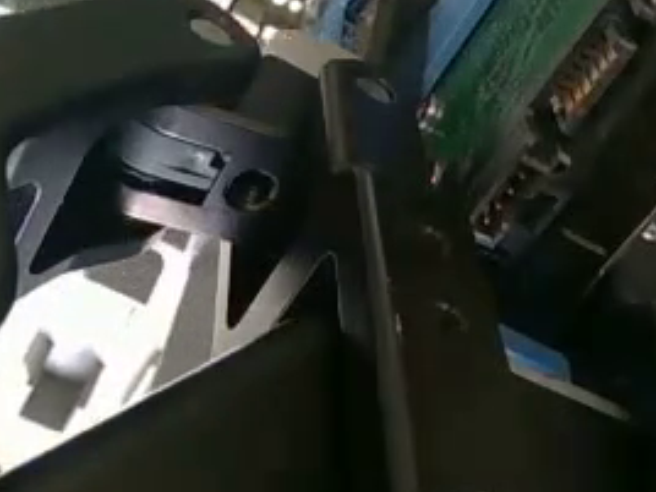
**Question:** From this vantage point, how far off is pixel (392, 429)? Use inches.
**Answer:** approximately 2.9 in

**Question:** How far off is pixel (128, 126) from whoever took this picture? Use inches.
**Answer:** approximately 4.1 in

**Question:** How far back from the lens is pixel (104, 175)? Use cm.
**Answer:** approximately 10.7 cm

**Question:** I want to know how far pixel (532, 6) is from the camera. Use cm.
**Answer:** approximately 12.1 cm

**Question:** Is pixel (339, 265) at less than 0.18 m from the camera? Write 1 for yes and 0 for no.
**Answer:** 1

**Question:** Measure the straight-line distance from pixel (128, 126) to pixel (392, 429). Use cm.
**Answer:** approximately 4.7 cm

